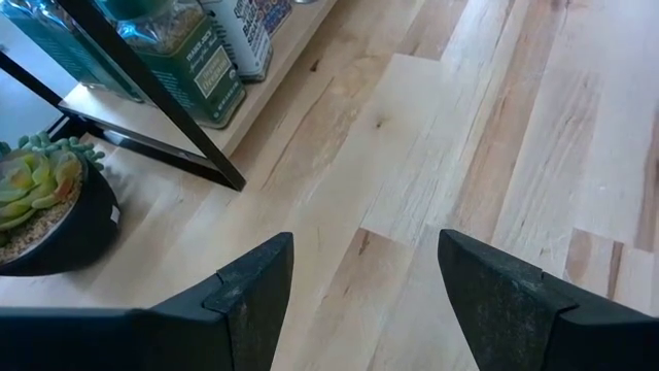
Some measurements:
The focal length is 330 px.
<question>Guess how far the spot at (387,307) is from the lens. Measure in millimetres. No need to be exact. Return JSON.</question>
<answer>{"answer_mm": 217}</answer>
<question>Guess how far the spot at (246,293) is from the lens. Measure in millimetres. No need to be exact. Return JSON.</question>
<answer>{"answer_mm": 66}</answer>
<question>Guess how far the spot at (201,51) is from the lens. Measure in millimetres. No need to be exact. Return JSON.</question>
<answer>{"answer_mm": 222}</answer>
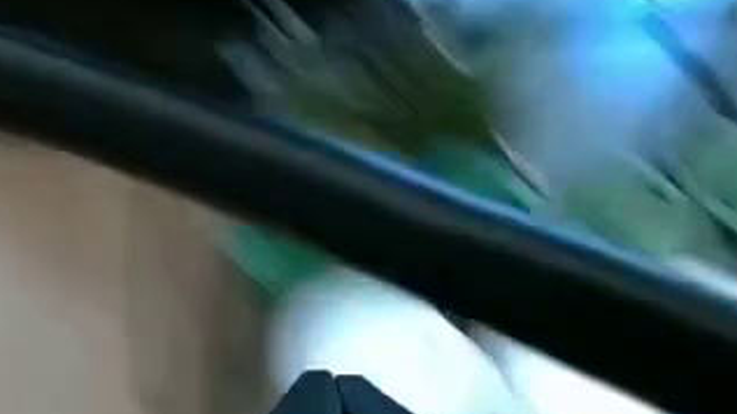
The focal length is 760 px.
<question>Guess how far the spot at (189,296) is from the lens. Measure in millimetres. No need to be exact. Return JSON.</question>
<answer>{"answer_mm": 340}</answer>
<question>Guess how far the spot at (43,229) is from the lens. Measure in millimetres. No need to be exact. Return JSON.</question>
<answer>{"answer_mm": 342}</answer>
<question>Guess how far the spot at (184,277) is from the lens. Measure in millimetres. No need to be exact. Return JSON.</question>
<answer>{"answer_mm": 346}</answer>
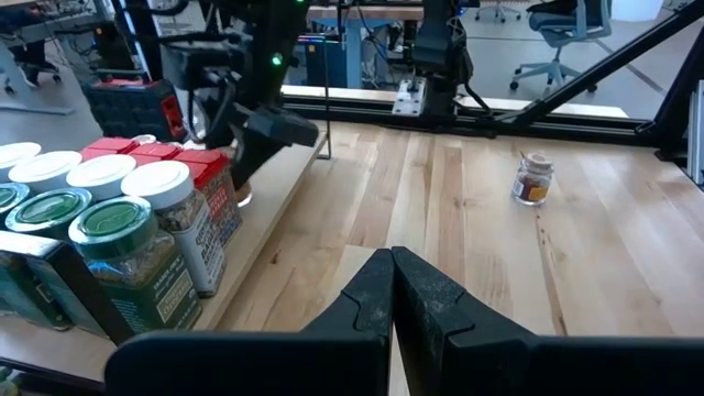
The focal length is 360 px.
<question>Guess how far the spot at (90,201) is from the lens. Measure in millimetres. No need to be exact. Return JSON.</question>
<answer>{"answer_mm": 225}</answer>
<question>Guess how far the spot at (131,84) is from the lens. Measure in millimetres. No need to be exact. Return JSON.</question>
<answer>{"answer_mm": 2474}</answer>
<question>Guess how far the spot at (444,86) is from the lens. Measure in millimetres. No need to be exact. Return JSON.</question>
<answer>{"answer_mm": 612}</answer>
